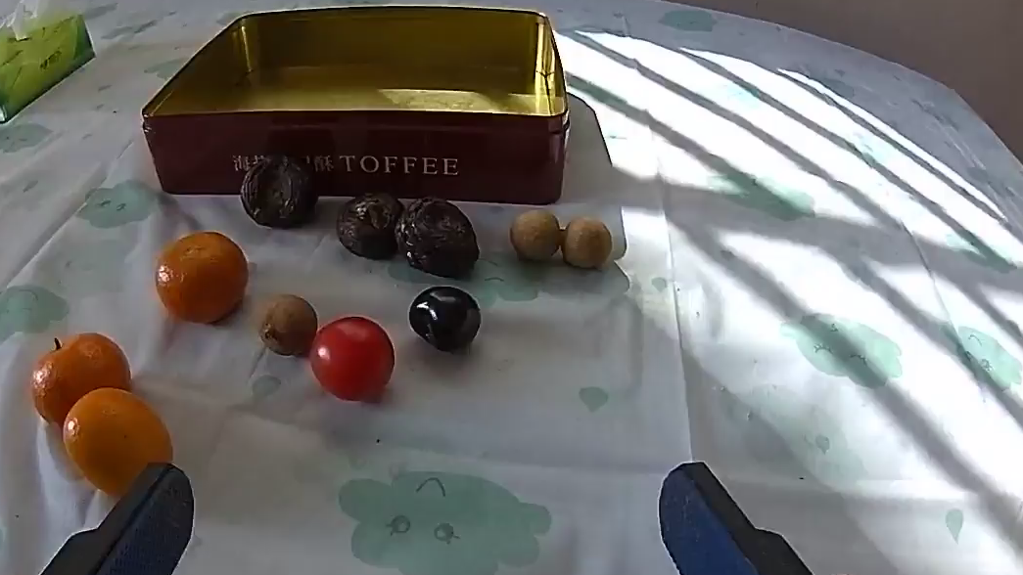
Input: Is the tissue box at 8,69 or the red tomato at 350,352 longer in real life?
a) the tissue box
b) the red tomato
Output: a)
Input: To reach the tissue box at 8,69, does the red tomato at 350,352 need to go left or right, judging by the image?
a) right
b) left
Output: b)
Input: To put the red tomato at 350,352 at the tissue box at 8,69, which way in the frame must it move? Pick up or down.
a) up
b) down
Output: a)
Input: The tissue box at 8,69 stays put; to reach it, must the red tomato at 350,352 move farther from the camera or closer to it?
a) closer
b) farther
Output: b)
